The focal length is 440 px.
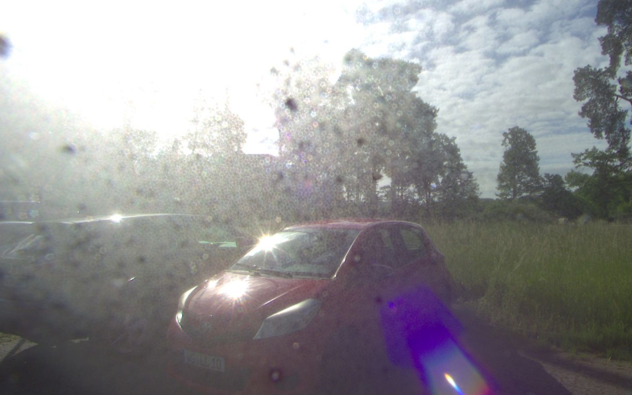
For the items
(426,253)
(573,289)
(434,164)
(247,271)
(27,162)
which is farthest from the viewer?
(434,164)

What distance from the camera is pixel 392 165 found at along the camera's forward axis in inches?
2432

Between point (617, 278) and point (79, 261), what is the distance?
6.57m

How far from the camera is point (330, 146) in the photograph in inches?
2688

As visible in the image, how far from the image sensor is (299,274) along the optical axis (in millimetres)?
3952

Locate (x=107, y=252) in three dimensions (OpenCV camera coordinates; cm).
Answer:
(-221, 57, 485)

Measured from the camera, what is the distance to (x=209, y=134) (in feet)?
238

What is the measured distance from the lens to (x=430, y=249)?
18.4ft

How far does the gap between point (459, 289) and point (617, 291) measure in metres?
2.32

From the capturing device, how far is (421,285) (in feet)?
16.2

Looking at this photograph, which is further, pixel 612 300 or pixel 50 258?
pixel 612 300

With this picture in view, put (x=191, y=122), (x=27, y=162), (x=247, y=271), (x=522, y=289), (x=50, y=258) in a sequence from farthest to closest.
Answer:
(x=191, y=122), (x=27, y=162), (x=522, y=289), (x=50, y=258), (x=247, y=271)

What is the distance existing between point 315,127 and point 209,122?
3127 cm

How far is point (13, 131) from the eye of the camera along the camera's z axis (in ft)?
104

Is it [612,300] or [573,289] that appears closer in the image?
[612,300]

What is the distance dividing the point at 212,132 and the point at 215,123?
2.37 meters

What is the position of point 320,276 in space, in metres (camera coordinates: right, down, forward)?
(0.05, 0.66, 3.82)

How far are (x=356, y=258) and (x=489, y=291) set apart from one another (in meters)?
3.86

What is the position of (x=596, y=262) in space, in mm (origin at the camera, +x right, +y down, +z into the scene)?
(4072, 908, 6200)

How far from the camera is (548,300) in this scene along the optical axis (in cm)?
586

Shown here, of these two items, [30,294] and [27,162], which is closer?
[30,294]

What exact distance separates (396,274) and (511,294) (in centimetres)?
287

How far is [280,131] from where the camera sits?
197ft
